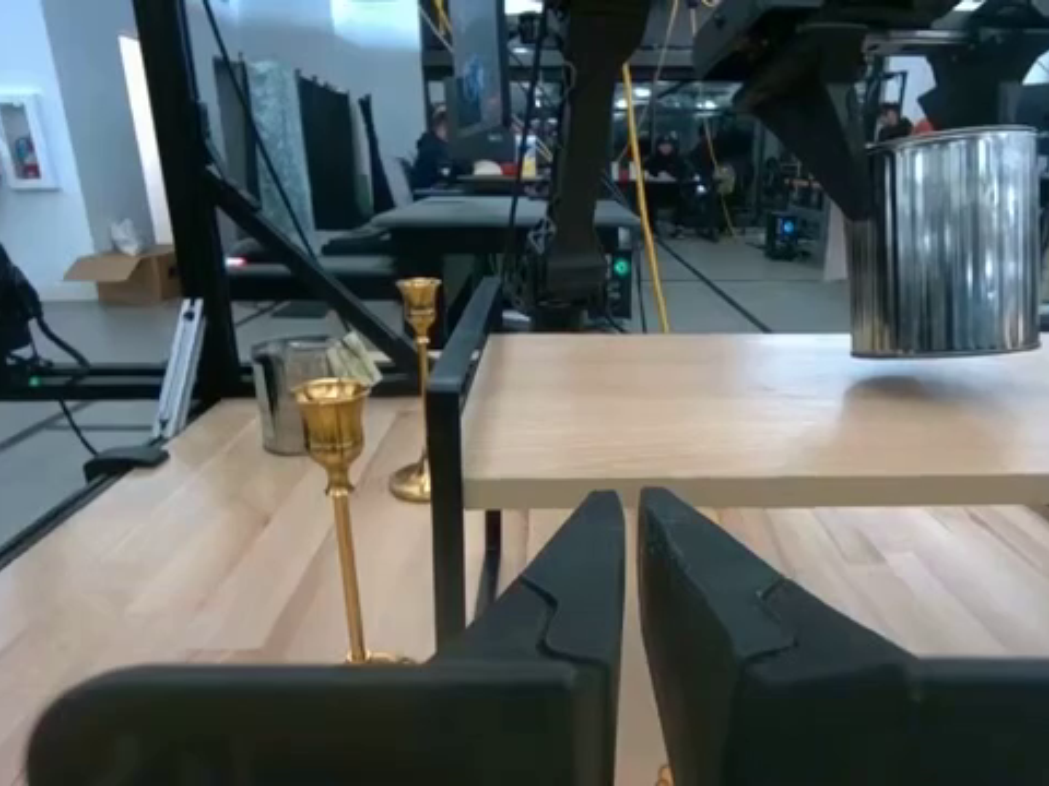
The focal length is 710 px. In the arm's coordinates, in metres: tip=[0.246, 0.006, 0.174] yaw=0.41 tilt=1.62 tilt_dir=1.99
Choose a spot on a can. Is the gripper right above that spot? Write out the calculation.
Can: at (943, 241)
Spot straight below the gripper: below the image
Offset right in the image ≈ 0.141 m
Offset up in the image ≈ 0.195 m
Image right, in the arm's axes = (cos(yaw), sin(yaw)) = (cos(0.41), sin(0.41)) = (0.917, 0.399)
Image up, in the arm's axes = (-sin(yaw), cos(yaw)) = (-0.399, 0.917)
Move = offset right × image right + offset up × image up = 0.141 × (0.917, 0.399) + 0.195 × (-0.399, 0.917) = (0.051, 0.235) m
Target = tip + move = (0.246, 0.006) + (0.051, 0.235) = (0.297, 0.241) m
Length of the move = √(0.051² + 0.235²) = 0.240 m
Lined up (within 0.02 m)? 0.240 ≥ 0.02, so no
